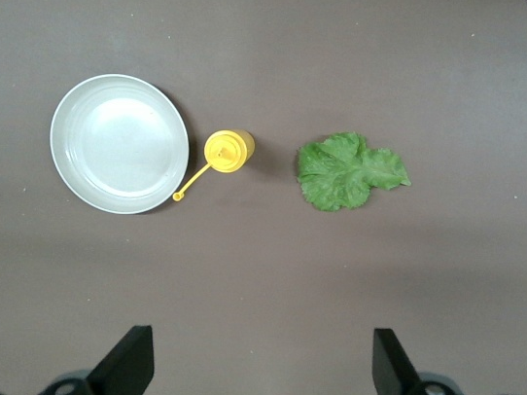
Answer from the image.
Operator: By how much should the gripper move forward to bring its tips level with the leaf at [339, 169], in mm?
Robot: 401
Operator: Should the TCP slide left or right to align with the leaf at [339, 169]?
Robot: right
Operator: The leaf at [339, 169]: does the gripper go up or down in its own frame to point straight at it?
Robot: up
